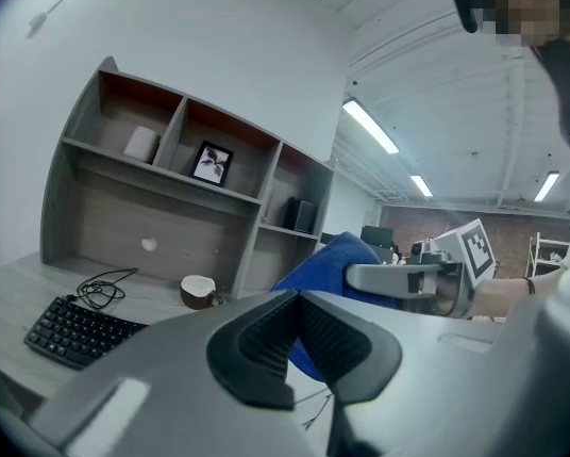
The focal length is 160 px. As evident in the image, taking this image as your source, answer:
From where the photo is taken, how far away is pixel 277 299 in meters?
0.098

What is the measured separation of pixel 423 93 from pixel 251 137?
2.314 meters

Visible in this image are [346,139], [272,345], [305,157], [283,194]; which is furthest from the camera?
[346,139]

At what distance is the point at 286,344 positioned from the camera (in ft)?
0.302

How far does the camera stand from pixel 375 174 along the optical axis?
3490mm

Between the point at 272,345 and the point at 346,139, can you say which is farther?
the point at 346,139

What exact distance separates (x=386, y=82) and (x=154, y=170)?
7.925 feet

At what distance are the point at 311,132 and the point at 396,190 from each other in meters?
4.464

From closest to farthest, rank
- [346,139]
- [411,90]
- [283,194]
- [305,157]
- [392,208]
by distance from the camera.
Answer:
[305,157] < [283,194] < [411,90] < [346,139] < [392,208]

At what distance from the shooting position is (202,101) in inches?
13.29

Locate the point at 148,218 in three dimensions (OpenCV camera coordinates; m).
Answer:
(-0.447, -0.022, 0.439)

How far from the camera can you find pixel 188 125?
0.438 m

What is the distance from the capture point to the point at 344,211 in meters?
4.358

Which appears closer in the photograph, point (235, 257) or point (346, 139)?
point (235, 257)

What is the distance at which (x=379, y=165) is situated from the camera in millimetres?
3168

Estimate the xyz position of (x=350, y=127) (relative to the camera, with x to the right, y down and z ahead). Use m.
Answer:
(1.128, -1.751, 2.313)

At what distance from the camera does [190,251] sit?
523 mm

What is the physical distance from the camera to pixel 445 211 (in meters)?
3.383

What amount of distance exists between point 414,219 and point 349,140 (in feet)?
11.584

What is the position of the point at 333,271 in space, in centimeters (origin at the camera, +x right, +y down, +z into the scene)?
(4.9, 4.5, 15.9)

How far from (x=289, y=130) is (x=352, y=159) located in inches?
123.99

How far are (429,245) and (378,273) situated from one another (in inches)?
4.28
